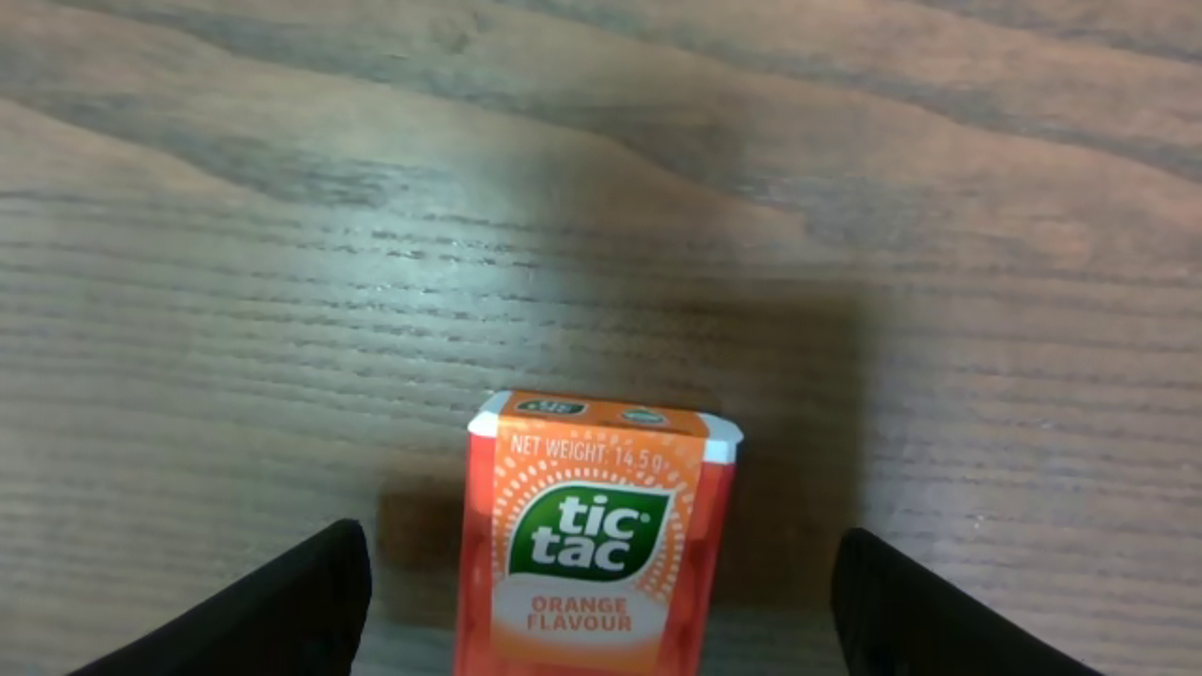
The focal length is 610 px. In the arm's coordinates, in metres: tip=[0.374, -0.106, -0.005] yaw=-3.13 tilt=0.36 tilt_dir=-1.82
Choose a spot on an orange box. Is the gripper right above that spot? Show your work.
Orange box: pixel (600, 545)
Going straight down, the gripper lands at: (589, 564)
Offset right in the picture ~ 0.001 m
Offset up in the picture ~ 0.007 m
Picture right, in the arm's axes = (cos(yaw), sin(yaw)) = (cos(-3.13), sin(-3.13)) = (-1.000, -0.012)
Picture up, in the arm's axes = (-sin(yaw), cos(yaw)) = (0.012, -1.000)
Move = offset right * picture right + offset up * picture up = 0.001 * (-1.000, -0.012) + 0.007 * (0.012, -1.000) = (-0.001, -0.007) m
New position = tip + move = (0.374, -0.106) + (-0.001, -0.007) = (0.373, -0.113) m
Length of the move = sqrt((-0.001)**2 + (-0.007)**2) = 0.007 m
Lined up (within 0.02 m)? 0.007 < 0.02, so yes
